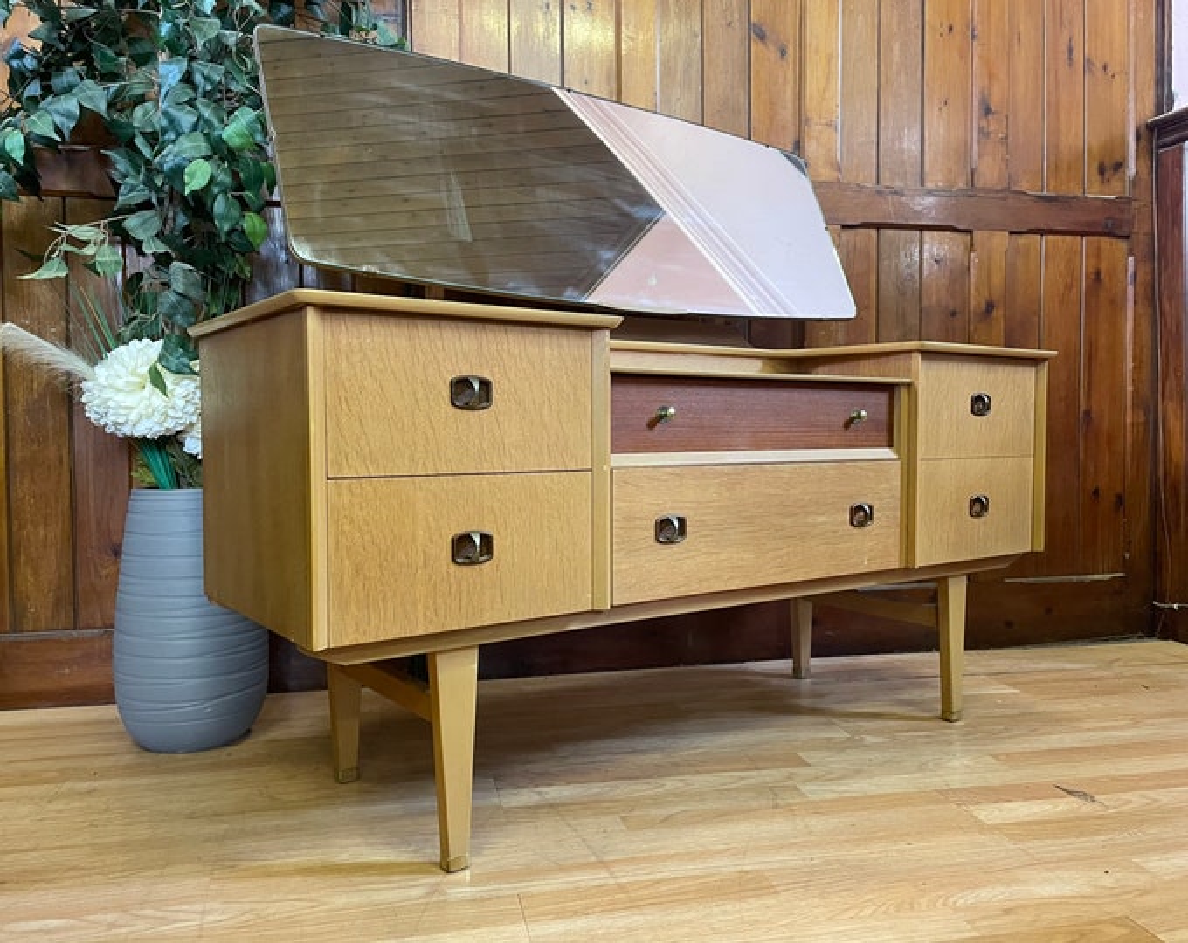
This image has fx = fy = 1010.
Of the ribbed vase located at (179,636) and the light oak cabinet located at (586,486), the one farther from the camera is the ribbed vase.
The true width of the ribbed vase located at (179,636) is 0.27 metres.
